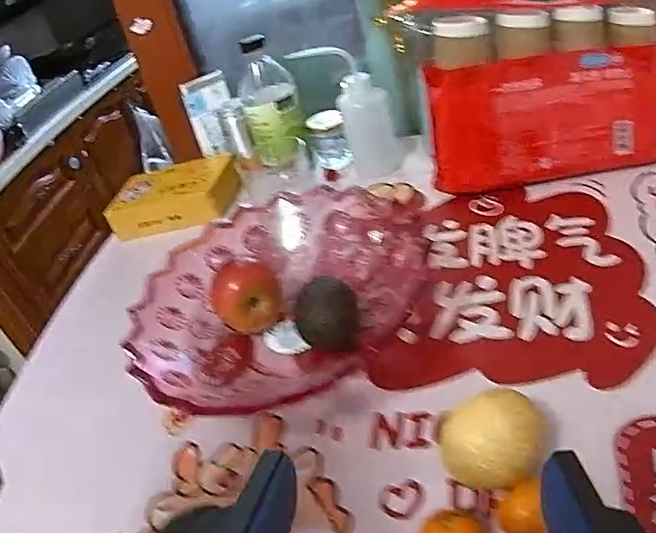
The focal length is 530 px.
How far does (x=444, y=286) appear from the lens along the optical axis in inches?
18.77

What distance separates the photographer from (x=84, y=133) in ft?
5.342

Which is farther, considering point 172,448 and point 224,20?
point 224,20

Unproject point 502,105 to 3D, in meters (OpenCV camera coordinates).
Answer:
(0.172, -0.169, 0.506)

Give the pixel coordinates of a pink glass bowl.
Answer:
[174,373]

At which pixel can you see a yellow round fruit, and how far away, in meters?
(495, 439), 0.276 meters

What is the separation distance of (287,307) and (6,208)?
3.946 ft

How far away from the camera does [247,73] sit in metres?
0.646

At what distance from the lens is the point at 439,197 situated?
0.590 metres

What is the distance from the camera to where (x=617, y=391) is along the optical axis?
13.37 inches

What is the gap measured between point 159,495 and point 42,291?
49.46 inches

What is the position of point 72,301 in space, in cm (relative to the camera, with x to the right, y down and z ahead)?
(-34.5, 3.8, 65.1)

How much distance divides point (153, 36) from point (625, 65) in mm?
632

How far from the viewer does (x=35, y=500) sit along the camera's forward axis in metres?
0.412

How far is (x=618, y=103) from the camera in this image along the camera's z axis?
497 mm

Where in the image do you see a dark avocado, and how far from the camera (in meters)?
[328, 312], 0.418 meters

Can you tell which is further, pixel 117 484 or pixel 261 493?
pixel 117 484

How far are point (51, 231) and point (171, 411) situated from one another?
4.179 feet

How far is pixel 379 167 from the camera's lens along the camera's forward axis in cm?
65.9

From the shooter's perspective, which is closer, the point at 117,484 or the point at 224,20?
the point at 117,484

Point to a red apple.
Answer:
(245, 295)
